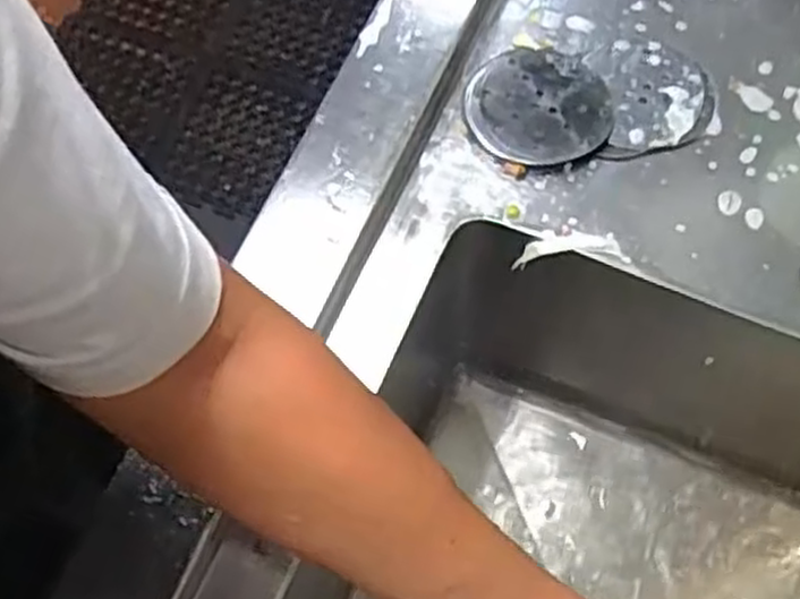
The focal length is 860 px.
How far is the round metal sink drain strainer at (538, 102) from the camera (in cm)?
65.3
